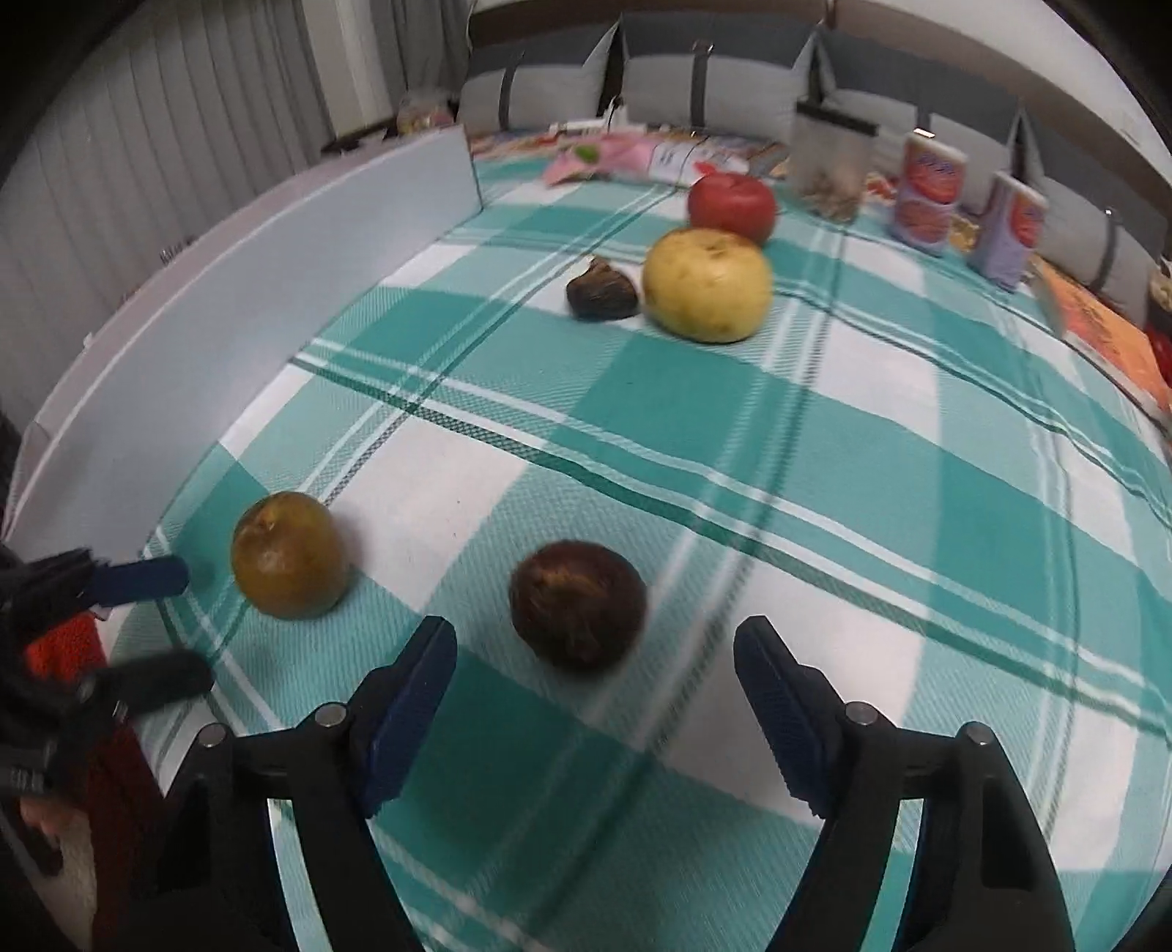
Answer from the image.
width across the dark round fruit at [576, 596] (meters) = 0.04
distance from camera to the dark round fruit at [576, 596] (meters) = 0.13
